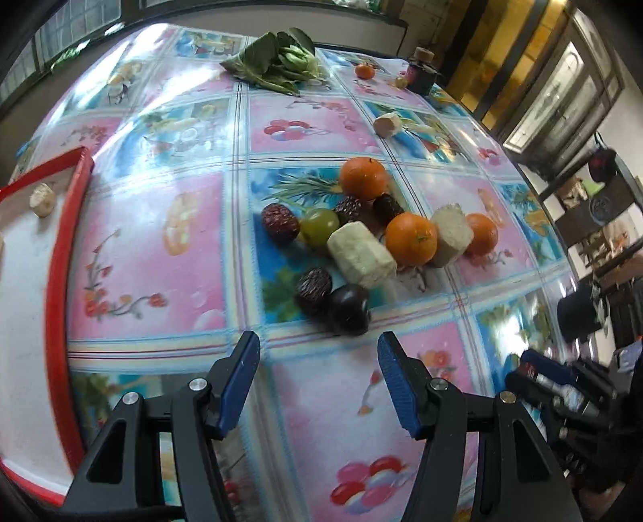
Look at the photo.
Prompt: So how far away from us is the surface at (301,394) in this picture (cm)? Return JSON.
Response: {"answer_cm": 12.1}

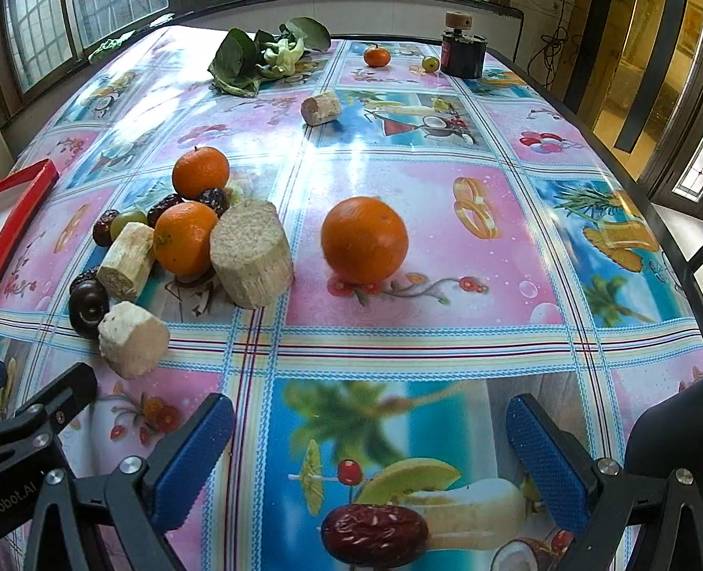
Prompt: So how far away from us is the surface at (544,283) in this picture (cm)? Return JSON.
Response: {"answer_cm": 13.8}

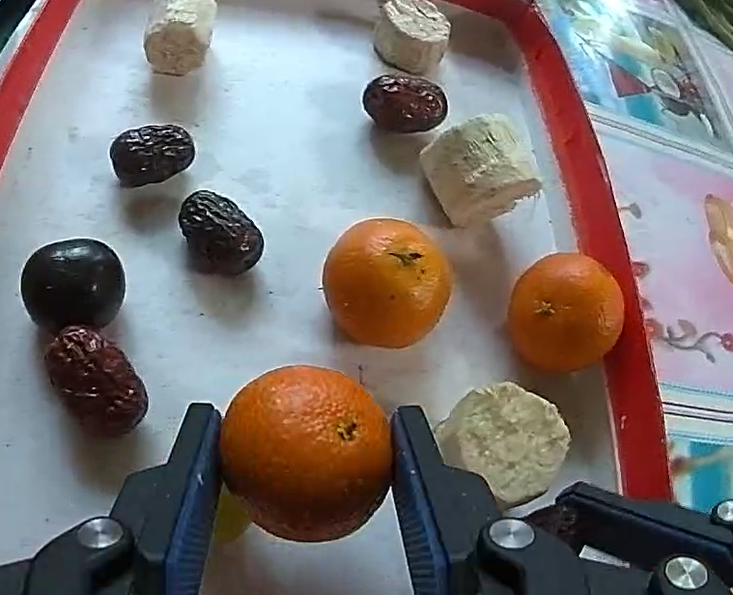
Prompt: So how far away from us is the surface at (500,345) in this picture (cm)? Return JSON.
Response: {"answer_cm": 18.7}

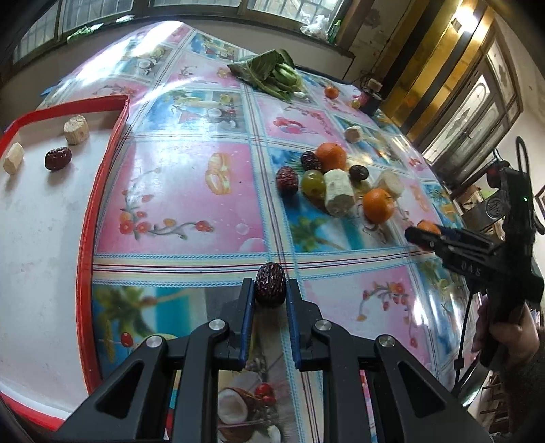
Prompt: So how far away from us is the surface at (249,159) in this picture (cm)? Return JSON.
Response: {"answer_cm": 19.6}

